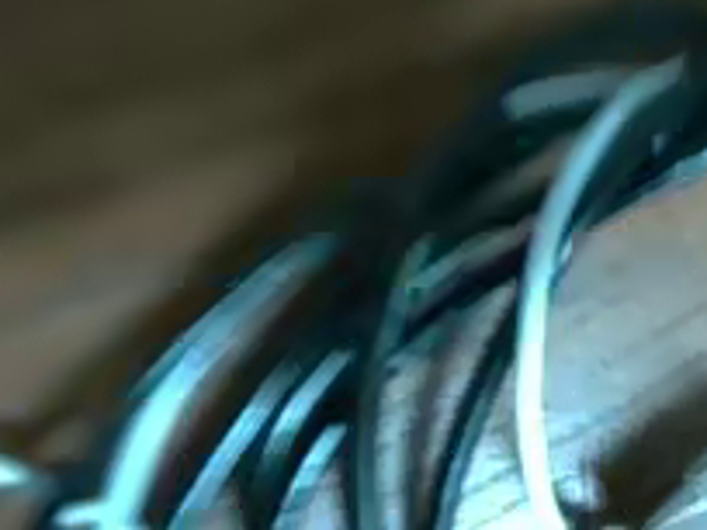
Tell me the distance from the camera to the surface at column 133, row 109.
=> 15 cm from the camera.
the depth at the surface at column 691, row 126?
=> Looks like 14 cm.
Between the surface at column 133, row 109 and the surface at column 459, row 316, how far is it?
=> They're about 5 cm apart.
